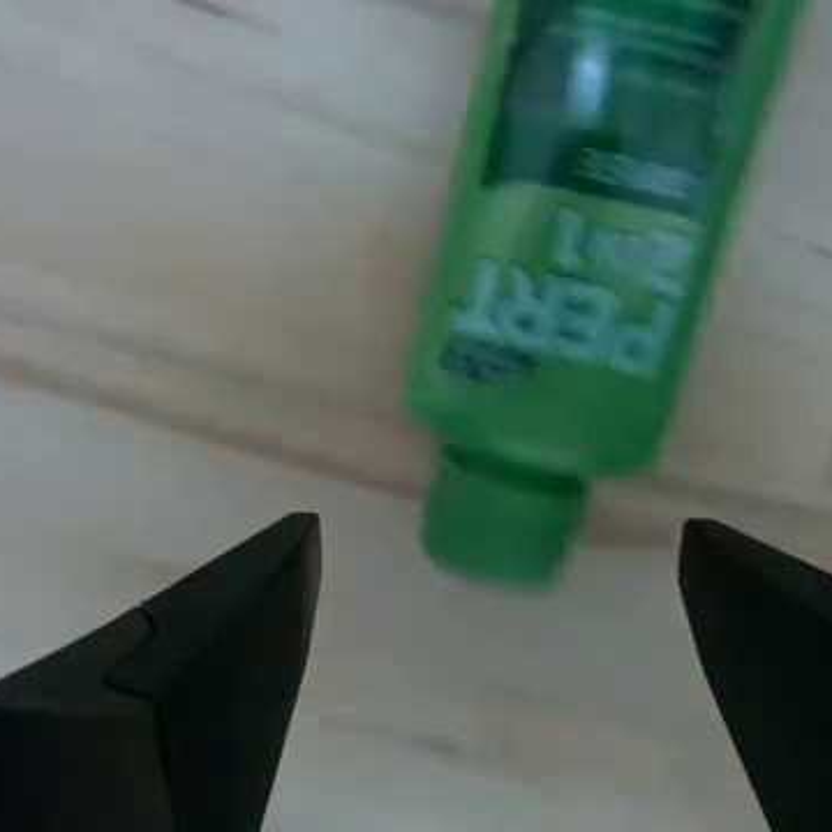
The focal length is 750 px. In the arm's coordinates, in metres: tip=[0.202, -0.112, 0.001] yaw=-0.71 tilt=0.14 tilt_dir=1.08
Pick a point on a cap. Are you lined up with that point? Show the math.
Cap: pixel (504, 509)
Where the gripper would land: (504, 547)
Offset right in the picture ~ 0.000 m
Offset up in the picture ~ 0.008 m
Picture right, in the arm's axes = (cos(yaw), sin(yaw)) = (cos(-0.71), sin(-0.71)) = (0.758, -0.652)
Picture up, in the arm's axes = (-sin(yaw), cos(yaw)) = (0.652, 0.758)
Move = offset right * picture right + offset up * picture up = 0.000 * (0.758, -0.652) + 0.008 * (0.652, 0.758) = (0.005, 0.006) m
Goal = tip + move = (0.202, -0.112) + (0.005, 0.006) = (0.207, -0.106) m
Length of the move = sqrt(0.005**2 + 0.006**2) = 0.008 m
Lined up (within 0.02 m)? 0.008 < 0.02, so yes
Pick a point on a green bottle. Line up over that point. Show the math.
Green bottle: pixel (627, 82)
Where the gripper would land: (504, 547)
Offset right in the picture ~ 0.012 m
Offset up in the picture ~ 0.061 m
Picture right, in the arm's axes = (cos(yaw), sin(yaw)) = (cos(-0.71), sin(-0.71)) = (0.758, -0.652)
Picture up, in the arm's axes = (-sin(yaw), cos(yaw)) = (0.652, 0.758)
Move = offset right * picture right + offset up * picture up = 0.012 * (0.758, -0.652) + 0.061 * (0.652, 0.758) = (0.049, 0.038) m
Goal = tip + move = (0.202, -0.112) + (0.049, 0.038) = (0.251, -0.074) m
Length of the move = sqrt(0.049**2 + 0.038**2) = 0.062 m
Already lined up (within 0.02 m)? 0.062 >= 0.02, so no
